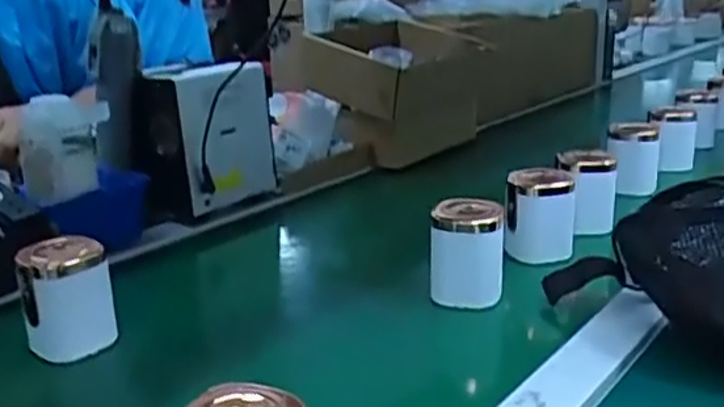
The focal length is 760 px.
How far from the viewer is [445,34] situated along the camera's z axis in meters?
1.101

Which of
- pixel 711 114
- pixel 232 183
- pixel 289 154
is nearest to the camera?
pixel 232 183

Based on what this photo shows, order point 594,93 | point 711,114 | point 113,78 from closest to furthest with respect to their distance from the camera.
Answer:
point 113,78, point 711,114, point 594,93

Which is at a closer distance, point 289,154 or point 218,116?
point 218,116

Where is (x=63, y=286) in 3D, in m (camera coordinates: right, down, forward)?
(-0.205, 0.057, 0.520)

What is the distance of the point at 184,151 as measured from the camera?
29.36 inches

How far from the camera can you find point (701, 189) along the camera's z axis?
20.17 inches

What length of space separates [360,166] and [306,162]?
0.088 m

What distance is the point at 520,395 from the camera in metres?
0.447

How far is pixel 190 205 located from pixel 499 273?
13.28 inches

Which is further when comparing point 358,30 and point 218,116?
point 358,30

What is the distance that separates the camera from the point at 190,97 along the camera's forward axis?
0.732 metres

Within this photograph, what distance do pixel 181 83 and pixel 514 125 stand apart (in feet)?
2.378

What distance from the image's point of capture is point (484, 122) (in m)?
1.200

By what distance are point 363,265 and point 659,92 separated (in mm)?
1199

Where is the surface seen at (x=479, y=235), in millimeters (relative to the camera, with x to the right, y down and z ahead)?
(88, 24, 568)

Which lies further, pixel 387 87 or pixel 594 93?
pixel 594 93

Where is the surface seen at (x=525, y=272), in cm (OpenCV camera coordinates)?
(14.2, 6.0, 66.0)

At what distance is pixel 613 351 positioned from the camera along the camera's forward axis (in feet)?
1.624

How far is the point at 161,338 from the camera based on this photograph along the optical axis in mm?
767

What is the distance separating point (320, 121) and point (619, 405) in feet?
1.869

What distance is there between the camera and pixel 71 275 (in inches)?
20.56

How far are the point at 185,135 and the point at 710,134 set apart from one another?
2.357 feet
